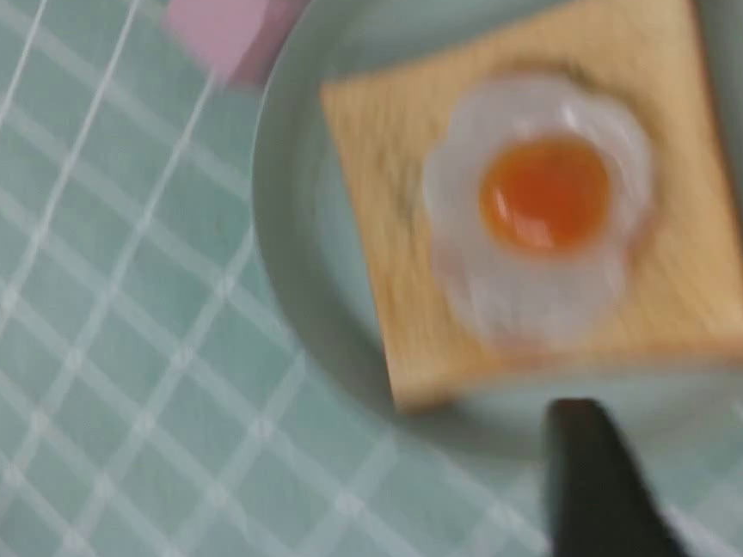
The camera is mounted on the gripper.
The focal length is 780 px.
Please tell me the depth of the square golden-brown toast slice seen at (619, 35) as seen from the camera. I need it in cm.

roughly 21.0 cm

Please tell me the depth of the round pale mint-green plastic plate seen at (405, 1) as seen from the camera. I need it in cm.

roughly 25.6 cm

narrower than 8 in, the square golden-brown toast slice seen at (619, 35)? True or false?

true

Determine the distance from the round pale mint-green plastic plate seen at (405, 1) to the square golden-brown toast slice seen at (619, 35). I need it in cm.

roughly 7.7 cm

